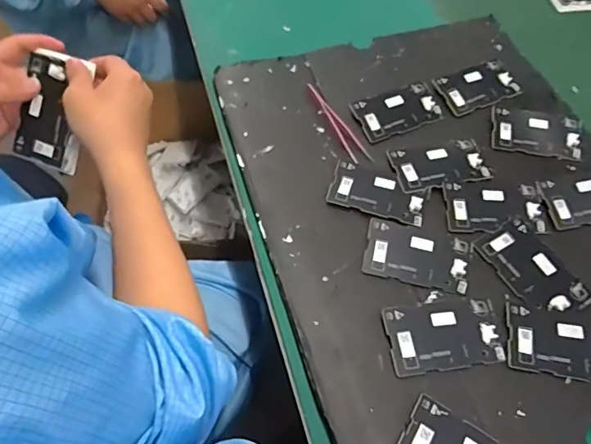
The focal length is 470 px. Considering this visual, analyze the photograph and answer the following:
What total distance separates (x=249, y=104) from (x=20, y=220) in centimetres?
34.7

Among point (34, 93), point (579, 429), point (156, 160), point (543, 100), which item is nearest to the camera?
point (579, 429)

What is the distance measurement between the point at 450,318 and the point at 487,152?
20.4 cm

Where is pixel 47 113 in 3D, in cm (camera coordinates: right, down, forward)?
(-24.2, -10.6, 45.5)

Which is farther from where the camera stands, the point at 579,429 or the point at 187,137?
the point at 187,137

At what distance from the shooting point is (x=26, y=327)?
218mm

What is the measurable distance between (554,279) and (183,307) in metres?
0.334

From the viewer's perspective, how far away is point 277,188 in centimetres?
48.4

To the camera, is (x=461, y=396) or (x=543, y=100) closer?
(x=461, y=396)

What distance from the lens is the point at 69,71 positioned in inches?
16.74

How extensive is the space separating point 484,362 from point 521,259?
110mm

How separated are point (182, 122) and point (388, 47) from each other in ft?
1.907

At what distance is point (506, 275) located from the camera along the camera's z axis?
434 millimetres

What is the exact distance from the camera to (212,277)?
621 millimetres

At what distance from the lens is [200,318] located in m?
0.409

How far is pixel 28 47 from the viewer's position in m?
0.446

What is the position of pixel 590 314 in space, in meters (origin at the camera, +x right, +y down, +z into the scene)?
(0.257, 0.080, 0.406)

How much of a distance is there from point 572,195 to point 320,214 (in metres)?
0.260

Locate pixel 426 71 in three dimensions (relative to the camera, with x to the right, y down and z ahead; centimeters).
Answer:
(16.0, -18.3, 56.9)

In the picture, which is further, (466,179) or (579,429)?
(466,179)

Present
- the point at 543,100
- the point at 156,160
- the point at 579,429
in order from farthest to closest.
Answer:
the point at 156,160, the point at 543,100, the point at 579,429

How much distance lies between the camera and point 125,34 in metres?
0.898

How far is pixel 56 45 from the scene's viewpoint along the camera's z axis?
0.455m
